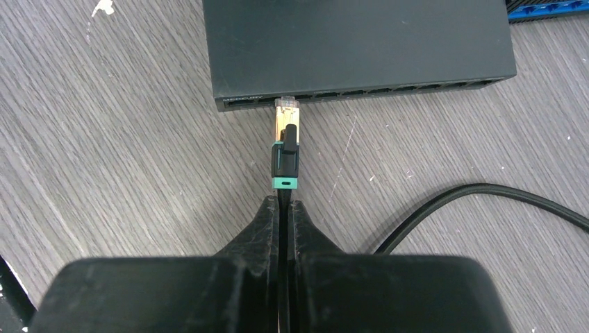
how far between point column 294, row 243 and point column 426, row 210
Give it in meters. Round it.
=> 0.11m
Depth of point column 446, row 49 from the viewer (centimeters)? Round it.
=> 15cm
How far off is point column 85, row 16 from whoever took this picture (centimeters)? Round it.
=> 15cm
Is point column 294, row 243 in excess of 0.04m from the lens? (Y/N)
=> Y
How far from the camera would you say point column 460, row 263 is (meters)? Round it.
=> 0.03m
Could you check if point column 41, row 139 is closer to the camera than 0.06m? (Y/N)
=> N
